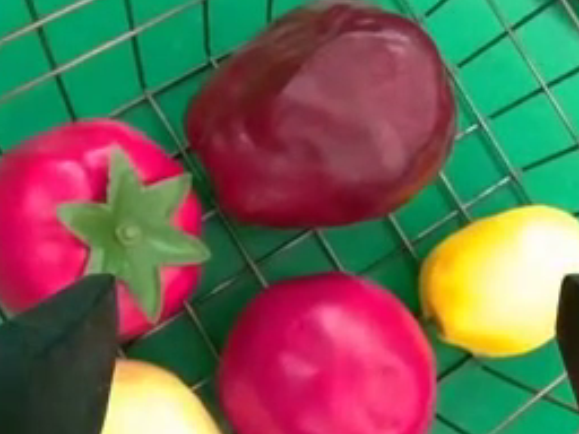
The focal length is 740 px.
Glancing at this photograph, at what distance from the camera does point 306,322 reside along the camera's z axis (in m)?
0.228

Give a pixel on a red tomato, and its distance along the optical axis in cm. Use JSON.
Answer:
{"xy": [89, 229], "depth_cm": 20.2}

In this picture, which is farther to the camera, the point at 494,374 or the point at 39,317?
the point at 494,374

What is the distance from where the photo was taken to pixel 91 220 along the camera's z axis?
20.3cm

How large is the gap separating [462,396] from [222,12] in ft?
0.590

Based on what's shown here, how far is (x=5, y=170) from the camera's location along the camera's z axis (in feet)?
0.683

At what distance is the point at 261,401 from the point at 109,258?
63 millimetres

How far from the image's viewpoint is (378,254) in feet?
0.963

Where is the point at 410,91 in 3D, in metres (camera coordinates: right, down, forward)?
(0.037, -0.038, 0.224)

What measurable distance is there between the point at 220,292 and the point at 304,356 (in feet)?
0.204

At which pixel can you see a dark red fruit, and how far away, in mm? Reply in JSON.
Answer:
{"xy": [322, 111], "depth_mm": 220}

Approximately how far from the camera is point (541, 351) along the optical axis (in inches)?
11.84

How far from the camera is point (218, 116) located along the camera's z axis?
0.758 feet

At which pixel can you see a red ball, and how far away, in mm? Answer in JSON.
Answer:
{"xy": [326, 378], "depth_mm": 221}

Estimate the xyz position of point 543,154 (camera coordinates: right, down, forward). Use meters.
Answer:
(0.109, -0.027, 0.315)

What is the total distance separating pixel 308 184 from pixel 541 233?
0.288ft

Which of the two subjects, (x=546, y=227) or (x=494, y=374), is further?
(x=494, y=374)

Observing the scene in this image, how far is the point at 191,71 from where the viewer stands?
28.4cm

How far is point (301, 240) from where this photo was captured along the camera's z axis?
28.6 centimetres

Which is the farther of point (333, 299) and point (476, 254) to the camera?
point (476, 254)
